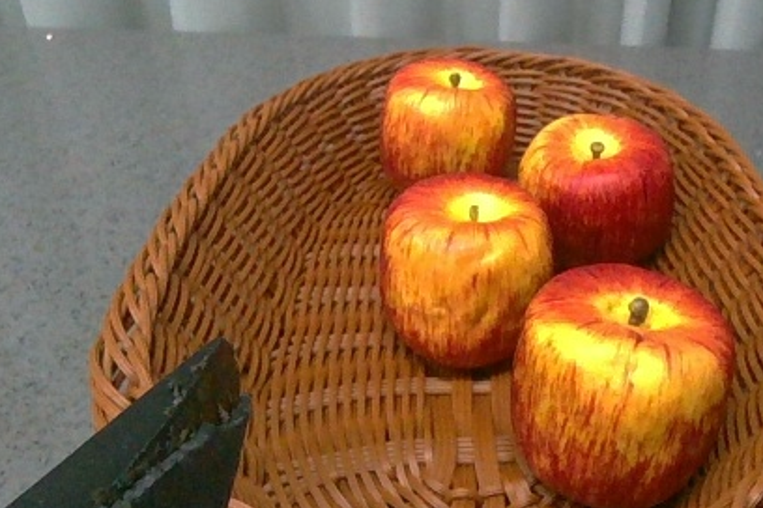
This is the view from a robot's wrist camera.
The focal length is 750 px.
Can you tell me the distance from the gripper's fingers to the wicker basket @ (386,505)?
161 millimeters
Can you tell me the distance from the gripper's fingers to the apple @ (623,357)?
109 millimeters
